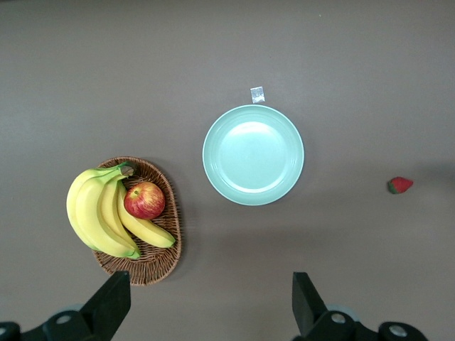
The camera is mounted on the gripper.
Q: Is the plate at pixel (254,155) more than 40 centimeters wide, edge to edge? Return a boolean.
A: False
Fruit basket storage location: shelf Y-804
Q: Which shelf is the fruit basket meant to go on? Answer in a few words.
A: Shelf Y-804
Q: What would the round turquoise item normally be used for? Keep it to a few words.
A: Serving food
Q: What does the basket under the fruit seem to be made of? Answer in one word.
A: Wicker
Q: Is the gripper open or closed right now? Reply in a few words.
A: It is open
